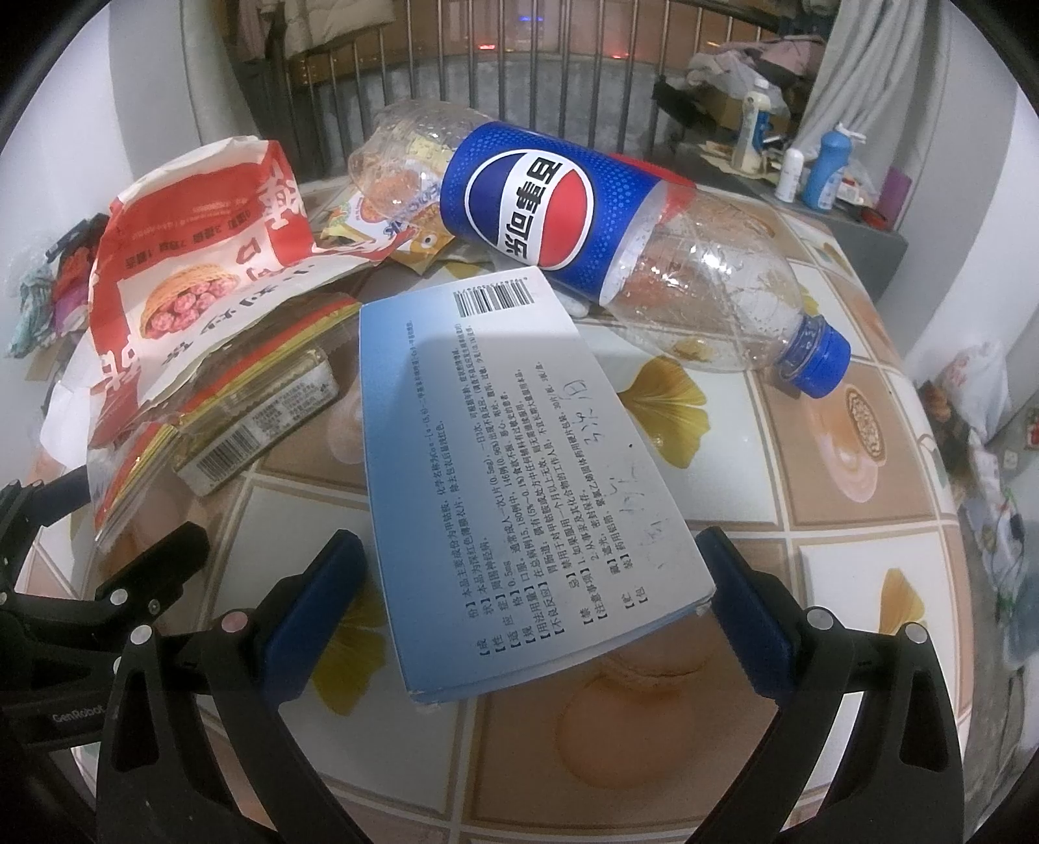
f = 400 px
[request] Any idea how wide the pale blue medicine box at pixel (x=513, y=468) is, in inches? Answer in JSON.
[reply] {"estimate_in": 2.8}
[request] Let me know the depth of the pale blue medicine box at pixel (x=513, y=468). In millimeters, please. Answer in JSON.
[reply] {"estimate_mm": 98}
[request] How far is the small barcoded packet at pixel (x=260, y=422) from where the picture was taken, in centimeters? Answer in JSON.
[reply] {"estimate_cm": 12.9}
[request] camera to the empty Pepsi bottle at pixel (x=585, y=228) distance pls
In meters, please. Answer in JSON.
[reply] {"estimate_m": 0.132}
